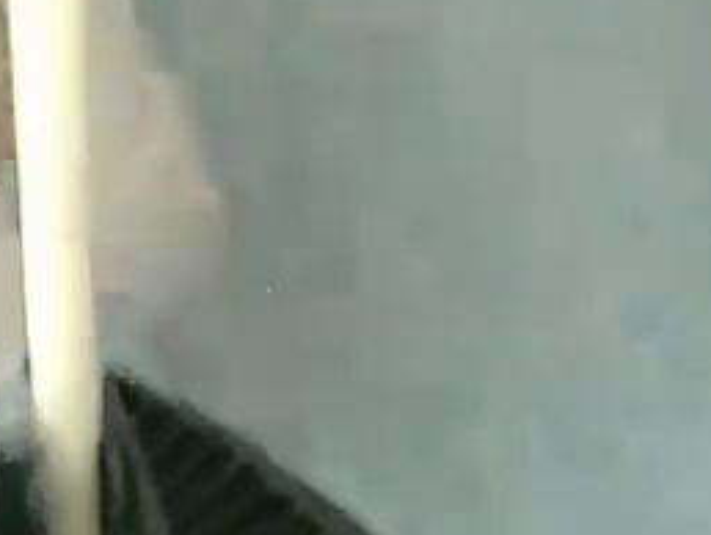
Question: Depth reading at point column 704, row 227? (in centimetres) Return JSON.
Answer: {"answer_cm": 28.5}

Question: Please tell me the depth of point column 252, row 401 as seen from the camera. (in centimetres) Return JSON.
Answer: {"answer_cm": 27.4}

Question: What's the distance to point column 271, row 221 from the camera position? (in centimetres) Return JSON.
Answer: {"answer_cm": 28.2}

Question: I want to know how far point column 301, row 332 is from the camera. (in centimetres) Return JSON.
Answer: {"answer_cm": 27.7}

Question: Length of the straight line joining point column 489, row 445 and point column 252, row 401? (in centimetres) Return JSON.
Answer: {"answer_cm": 5.0}

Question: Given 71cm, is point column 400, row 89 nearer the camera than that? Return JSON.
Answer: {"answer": true}

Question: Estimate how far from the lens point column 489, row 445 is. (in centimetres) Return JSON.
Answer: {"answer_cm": 27.3}

